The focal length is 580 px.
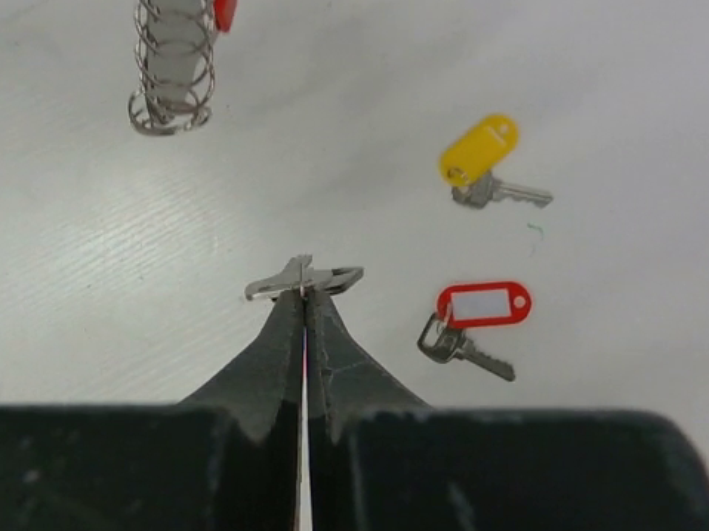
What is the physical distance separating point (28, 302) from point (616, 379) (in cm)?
31.2

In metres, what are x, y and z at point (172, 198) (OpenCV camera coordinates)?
(-0.099, -0.036, 0.306)

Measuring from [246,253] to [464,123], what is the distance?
5.37 inches

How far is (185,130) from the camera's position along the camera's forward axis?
0.308 metres

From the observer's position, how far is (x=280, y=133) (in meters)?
0.310

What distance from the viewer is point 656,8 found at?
321 millimetres

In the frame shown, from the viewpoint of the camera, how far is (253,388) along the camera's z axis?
84mm

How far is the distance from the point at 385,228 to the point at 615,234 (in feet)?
0.395

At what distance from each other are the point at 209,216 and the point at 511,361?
0.175 m

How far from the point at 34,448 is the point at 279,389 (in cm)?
5.3

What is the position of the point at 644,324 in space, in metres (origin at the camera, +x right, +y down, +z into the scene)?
(0.149, 0.030, 0.309)

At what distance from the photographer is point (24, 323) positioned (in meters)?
0.300

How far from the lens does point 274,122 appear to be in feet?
1.017

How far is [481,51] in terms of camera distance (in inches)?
12.45

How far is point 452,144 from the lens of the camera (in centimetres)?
31.2

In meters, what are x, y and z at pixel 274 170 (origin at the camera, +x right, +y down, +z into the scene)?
(-0.043, -0.051, 0.308)

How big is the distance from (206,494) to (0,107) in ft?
1.148

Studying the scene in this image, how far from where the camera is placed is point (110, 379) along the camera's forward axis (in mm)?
300
